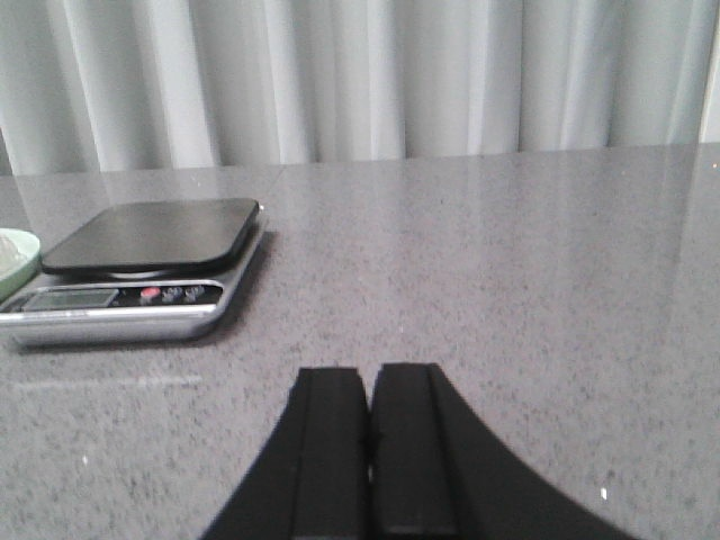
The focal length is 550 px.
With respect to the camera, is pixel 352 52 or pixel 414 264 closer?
pixel 414 264

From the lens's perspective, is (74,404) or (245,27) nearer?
(74,404)

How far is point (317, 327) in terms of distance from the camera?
1.162 ft

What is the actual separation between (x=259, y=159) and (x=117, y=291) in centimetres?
46.8

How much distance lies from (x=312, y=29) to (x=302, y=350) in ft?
1.772

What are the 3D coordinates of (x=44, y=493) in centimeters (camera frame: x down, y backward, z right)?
(10.1, -23.9, -13.4)

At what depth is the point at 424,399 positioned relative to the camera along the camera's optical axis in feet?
0.316

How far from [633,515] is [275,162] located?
66.8cm

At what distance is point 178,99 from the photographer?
2.525ft

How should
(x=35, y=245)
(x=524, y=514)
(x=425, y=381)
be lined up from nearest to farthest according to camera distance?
(x=524, y=514) < (x=425, y=381) < (x=35, y=245)

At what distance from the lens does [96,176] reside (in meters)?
0.782

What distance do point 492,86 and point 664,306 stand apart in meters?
0.460

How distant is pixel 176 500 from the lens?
23.2cm

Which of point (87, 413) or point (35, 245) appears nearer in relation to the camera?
point (87, 413)

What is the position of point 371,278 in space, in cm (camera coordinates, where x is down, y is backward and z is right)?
(1.6, -42.0, 1.2)

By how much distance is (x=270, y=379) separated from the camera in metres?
0.306

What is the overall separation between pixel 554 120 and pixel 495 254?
1.310 ft

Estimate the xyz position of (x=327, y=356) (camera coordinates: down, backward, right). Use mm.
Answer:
(58, -324, -17)

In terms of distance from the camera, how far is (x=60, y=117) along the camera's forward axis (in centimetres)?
80.1

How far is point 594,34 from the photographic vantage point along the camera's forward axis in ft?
2.324

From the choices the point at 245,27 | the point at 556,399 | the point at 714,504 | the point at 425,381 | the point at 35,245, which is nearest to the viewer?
the point at 425,381

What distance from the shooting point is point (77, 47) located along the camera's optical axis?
73.4cm

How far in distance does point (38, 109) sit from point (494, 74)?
63.4cm
